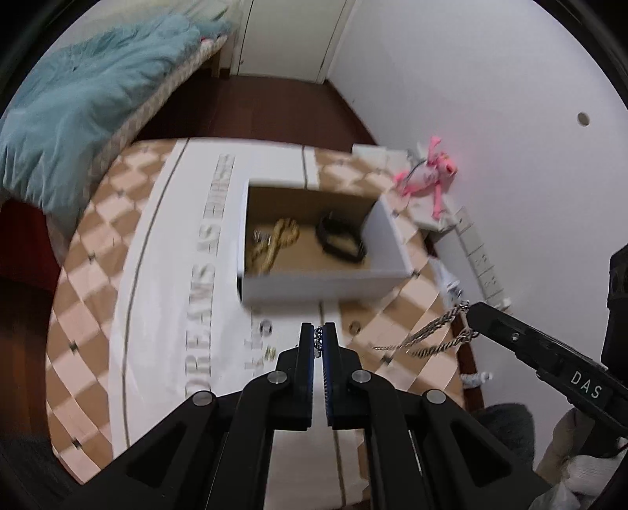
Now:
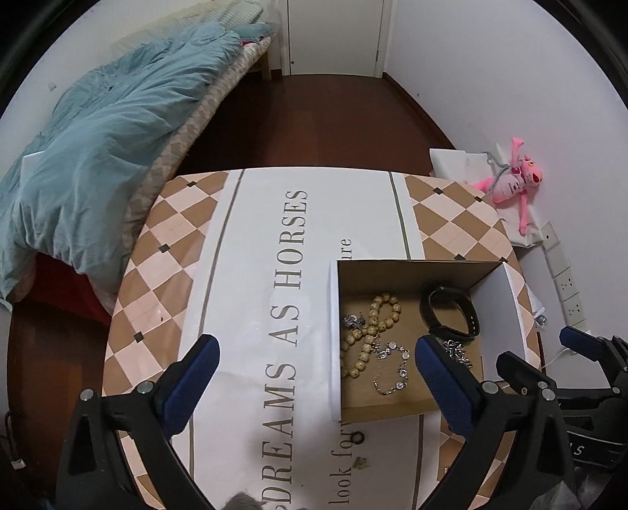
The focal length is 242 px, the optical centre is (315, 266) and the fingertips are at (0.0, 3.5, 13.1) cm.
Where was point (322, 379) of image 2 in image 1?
[234, 274]
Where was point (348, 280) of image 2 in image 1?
[258, 205]
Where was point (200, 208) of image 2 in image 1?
[151, 164]
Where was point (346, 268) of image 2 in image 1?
[255, 193]
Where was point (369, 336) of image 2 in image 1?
[272, 248]
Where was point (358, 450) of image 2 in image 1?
[267, 340]
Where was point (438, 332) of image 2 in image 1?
[330, 251]
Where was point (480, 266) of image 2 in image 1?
[363, 202]
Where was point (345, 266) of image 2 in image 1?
[254, 192]
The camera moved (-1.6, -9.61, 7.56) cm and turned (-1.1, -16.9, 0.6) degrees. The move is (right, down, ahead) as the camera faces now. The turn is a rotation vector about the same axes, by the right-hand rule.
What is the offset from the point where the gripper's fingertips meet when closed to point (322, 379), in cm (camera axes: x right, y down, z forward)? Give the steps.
Same point in image 1: (234, 274)
Lens distortion: too large to triangulate
Estimated depth ~ 20.5 cm
Right of the camera ~ 0.7 cm
Down from the camera ~ 10.4 cm
Offset = (right, down, depth) - fingertips = (0.7, 10.4, 20.5) - (0.0, 3.5, 13.1) = (0.7, 6.9, 7.4) cm
Between the fingers? no
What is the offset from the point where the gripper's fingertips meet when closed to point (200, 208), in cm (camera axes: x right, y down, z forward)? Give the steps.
Same point in image 1: (151, 164)
Lens distortion: too large to triangulate
Estimated depth ~ 30.2 cm
Right of the camera ~ -16.0 cm
Down from the camera ~ -8.1 cm
Offset = (right, down, depth) - fingertips = (-16.0, -8.1, 30.2) - (0.0, 3.5, 13.1) = (-16.0, -11.6, 17.1) cm
Between the fingers? no
